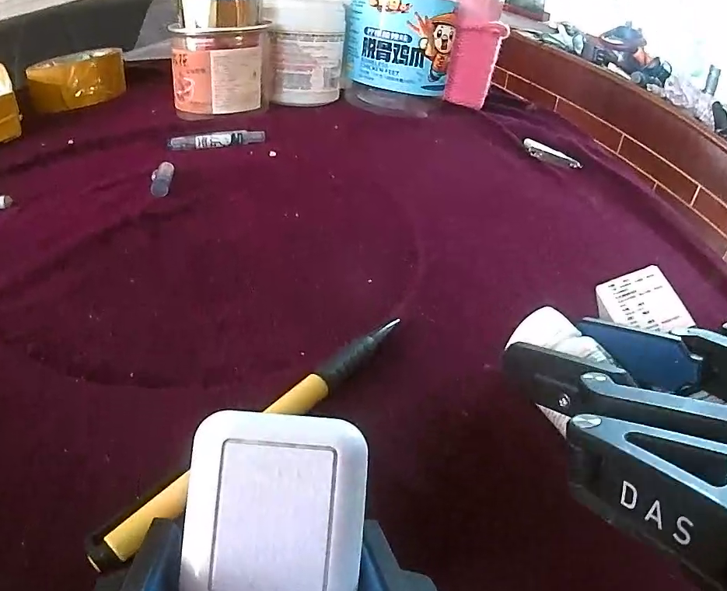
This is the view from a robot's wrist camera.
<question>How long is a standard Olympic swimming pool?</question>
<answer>A standard Olympic pool is 50 metres long.</answer>
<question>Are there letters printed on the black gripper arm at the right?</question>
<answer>Yes, the gripper arm has white letters on it.</answer>
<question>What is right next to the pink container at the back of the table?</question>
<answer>A jar with a blue label</answer>
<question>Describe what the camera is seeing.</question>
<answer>A gripper holds a white rounded case over a maroon cloth, with a yellow and black pen-like tool, jars, tape and small items around, and another gripper at the right.</answer>
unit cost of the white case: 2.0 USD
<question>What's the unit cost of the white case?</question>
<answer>The white case costs 2.0 USD per unit.</answer>
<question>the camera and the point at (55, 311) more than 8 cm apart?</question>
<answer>yes</answer>
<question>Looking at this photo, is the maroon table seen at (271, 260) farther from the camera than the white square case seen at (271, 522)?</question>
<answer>yes</answer>
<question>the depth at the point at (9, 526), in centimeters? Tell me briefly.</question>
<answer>9.7 cm from the camera.</answer>
